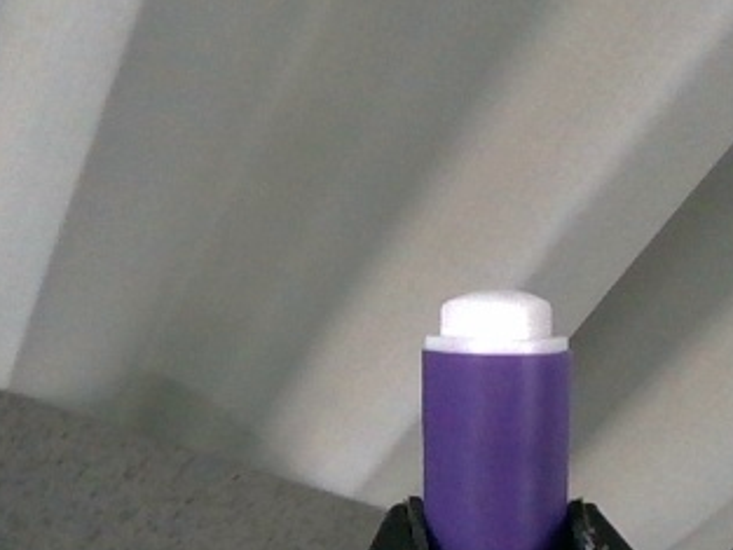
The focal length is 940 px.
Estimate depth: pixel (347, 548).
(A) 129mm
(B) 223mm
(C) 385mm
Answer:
(C)
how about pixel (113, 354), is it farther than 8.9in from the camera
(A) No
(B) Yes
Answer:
(B)
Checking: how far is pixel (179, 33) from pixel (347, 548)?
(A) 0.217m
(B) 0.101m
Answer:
(A)
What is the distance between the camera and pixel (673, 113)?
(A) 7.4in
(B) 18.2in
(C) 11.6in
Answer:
(C)
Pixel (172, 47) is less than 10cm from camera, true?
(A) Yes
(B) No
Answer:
(B)
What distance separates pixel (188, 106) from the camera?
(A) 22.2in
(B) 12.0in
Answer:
(B)
